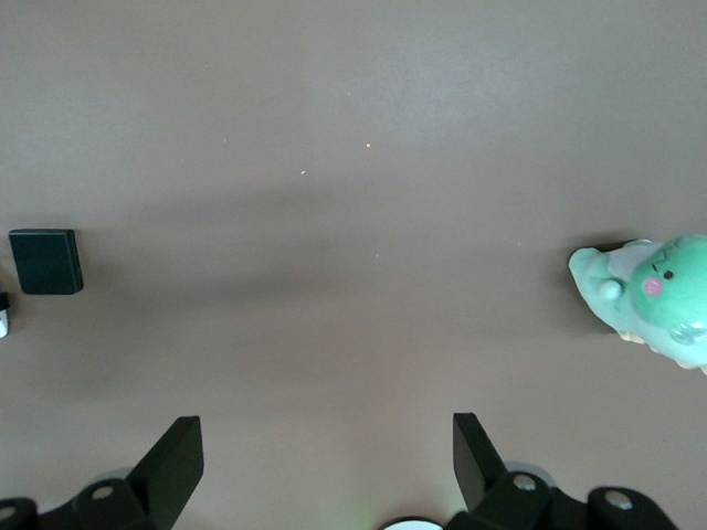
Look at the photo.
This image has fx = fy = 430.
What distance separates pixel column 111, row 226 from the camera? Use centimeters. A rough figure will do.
53 cm
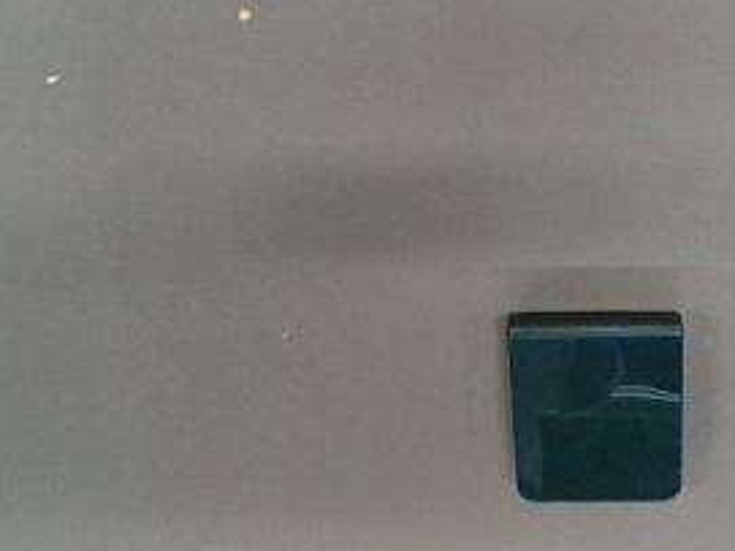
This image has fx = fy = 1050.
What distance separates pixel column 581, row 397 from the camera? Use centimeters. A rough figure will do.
43 cm
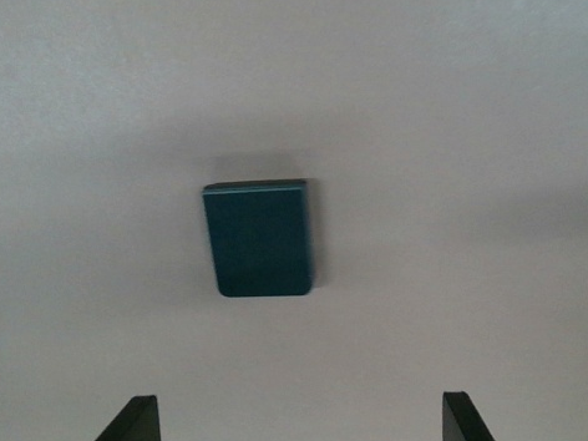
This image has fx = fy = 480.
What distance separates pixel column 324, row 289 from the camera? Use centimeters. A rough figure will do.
36 cm
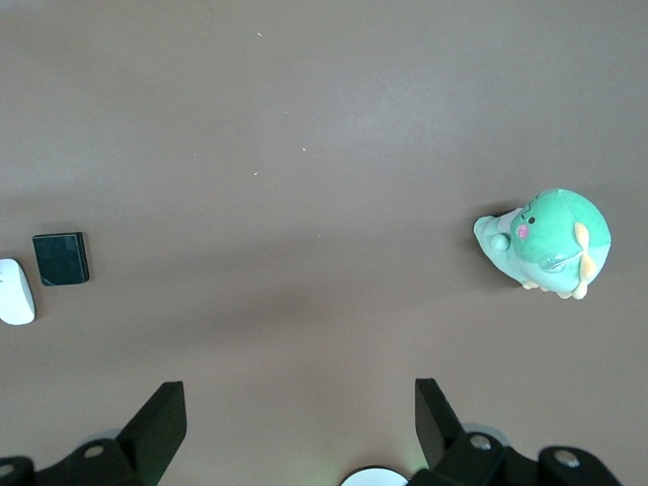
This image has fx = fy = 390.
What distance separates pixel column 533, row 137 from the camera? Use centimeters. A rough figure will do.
59 cm
